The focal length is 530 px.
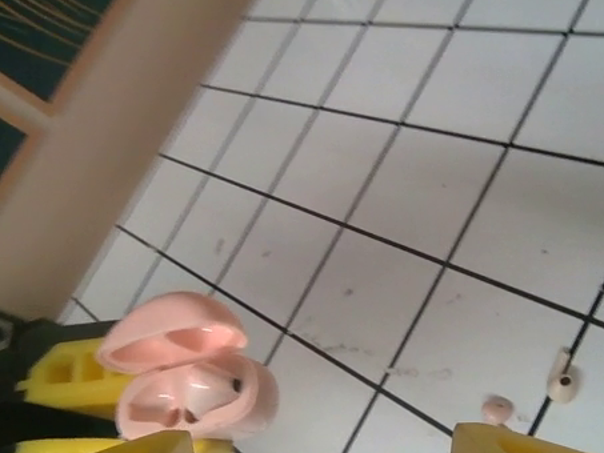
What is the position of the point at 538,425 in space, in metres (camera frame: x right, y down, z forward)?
(0.137, 0.116, 0.296)

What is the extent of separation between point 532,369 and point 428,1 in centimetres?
35.1

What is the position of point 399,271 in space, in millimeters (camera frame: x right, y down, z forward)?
(73, 34, 393)

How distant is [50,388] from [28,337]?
2.2 cm

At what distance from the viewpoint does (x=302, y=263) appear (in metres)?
0.45

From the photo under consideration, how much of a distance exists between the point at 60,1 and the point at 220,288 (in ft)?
1.25

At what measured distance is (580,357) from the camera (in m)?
0.30

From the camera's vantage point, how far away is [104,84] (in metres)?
0.66

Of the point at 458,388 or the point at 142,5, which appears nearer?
the point at 458,388

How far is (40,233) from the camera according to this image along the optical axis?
0.65 metres

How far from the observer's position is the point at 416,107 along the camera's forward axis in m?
0.45

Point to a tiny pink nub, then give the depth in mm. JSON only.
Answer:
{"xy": [496, 409], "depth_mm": 311}

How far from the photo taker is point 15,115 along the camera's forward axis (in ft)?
1.98

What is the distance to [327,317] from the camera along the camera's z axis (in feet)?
1.35

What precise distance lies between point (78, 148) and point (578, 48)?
0.55 meters

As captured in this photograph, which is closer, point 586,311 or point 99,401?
point 99,401

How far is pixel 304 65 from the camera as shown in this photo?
1.850 feet

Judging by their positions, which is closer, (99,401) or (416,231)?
(99,401)
